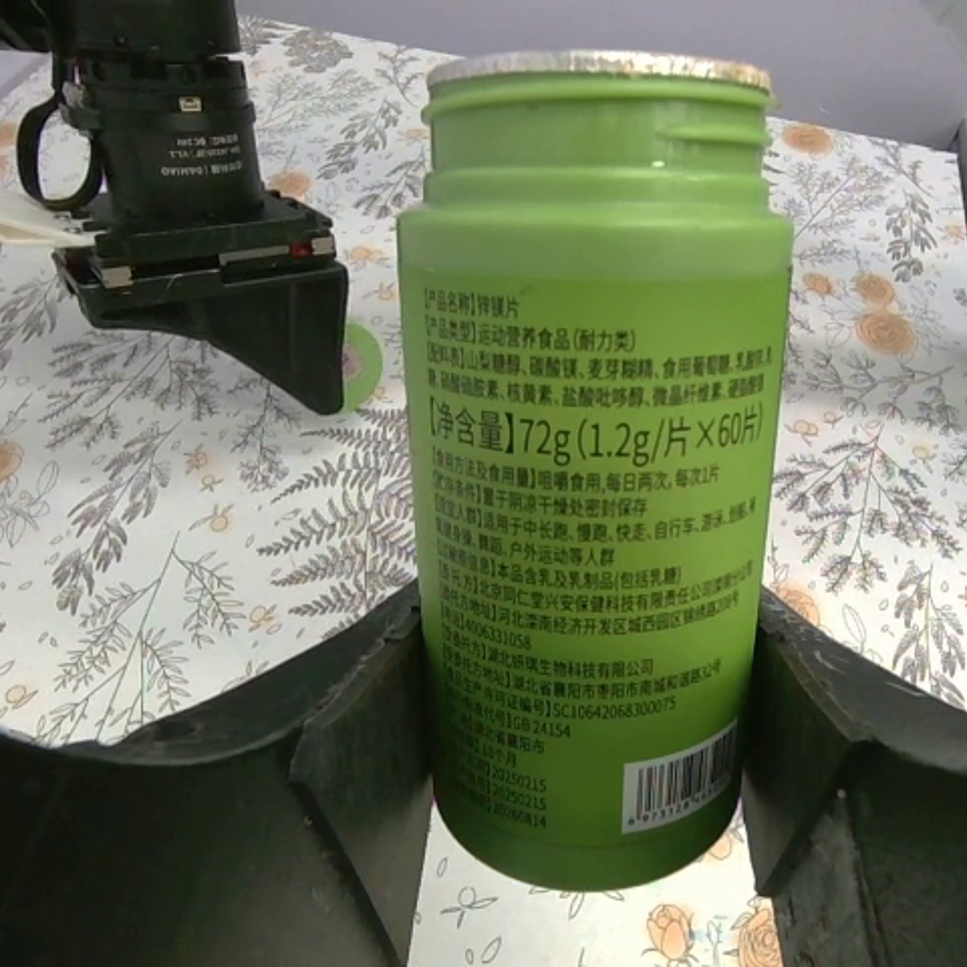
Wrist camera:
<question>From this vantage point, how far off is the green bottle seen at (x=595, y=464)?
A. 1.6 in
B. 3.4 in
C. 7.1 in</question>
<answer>B. 3.4 in</answer>
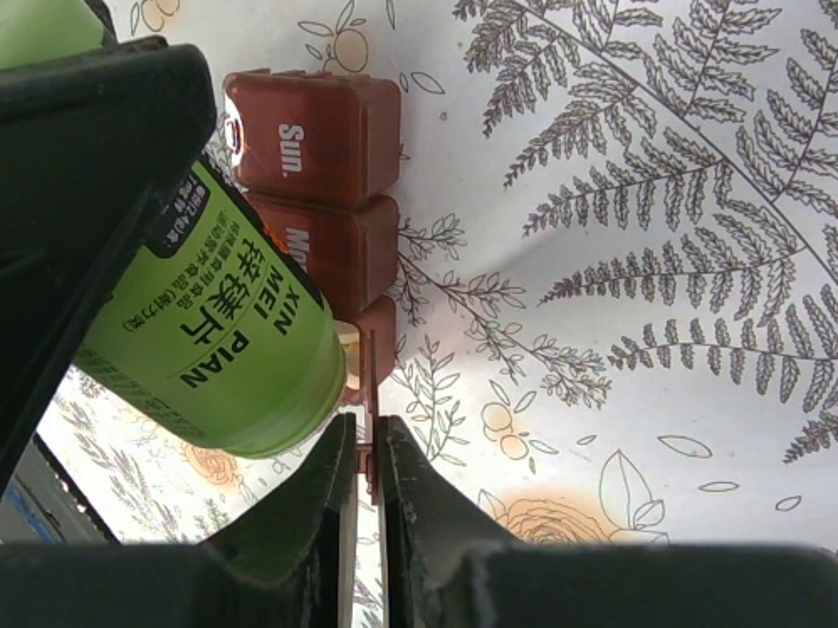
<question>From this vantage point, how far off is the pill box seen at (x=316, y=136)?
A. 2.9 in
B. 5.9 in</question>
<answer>B. 5.9 in</answer>
